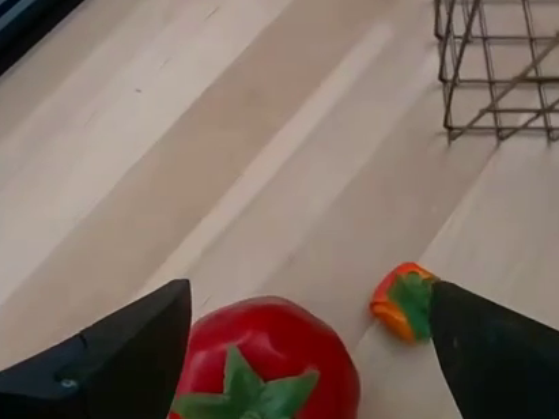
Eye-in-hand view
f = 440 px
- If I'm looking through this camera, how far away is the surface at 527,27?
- 9.8 in
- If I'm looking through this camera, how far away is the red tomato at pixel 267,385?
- 5.3 in
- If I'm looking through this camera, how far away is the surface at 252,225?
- 8.5 in
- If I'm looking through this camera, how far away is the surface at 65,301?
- 8.1 in
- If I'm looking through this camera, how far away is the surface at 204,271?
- 8.2 in
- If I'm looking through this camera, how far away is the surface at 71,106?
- 9.5 in
